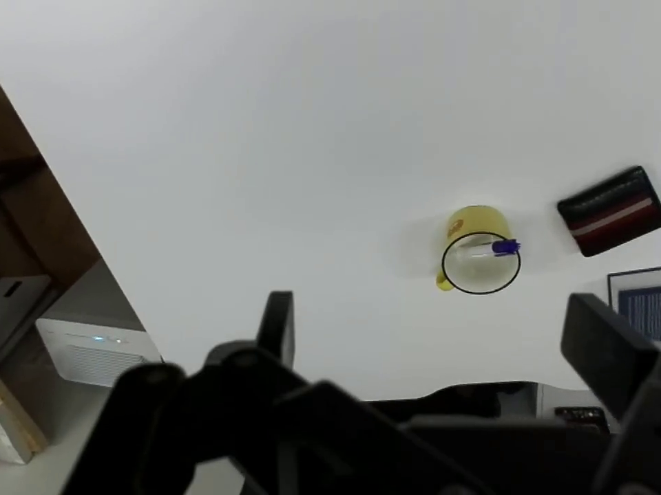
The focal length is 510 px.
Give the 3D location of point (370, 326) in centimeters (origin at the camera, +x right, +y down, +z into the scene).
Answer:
(6.8, 13.2, 84.6)

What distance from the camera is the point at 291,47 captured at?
24.41 inches

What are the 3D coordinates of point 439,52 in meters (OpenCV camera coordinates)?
(0.128, -0.229, 0.592)

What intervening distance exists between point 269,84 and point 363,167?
164 millimetres

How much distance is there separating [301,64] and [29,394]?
4.805 ft

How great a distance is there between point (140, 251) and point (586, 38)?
708 millimetres

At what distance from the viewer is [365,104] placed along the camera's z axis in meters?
0.64

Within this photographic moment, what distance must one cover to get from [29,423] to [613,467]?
1.59 meters

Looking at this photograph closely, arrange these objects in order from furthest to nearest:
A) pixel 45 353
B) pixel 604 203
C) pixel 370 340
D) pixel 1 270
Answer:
1. pixel 1 270
2. pixel 45 353
3. pixel 370 340
4. pixel 604 203

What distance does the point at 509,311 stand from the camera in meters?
0.78

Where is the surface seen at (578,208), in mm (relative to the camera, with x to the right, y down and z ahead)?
(318, -50, 646)

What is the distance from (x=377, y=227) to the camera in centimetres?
74.0

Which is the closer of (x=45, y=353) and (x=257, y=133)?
(x=257, y=133)

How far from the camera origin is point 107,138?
740 millimetres

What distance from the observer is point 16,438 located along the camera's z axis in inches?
52.31

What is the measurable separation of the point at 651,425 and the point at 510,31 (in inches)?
22.48

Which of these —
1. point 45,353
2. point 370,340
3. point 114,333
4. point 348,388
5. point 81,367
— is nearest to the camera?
point 370,340

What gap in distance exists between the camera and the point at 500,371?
85.2cm

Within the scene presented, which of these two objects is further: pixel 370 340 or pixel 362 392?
pixel 362 392

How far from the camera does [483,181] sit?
2.204 ft

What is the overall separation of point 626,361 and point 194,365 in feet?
3.09

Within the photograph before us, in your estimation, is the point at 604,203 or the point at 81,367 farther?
the point at 81,367

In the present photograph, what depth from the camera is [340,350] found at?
0.89 metres
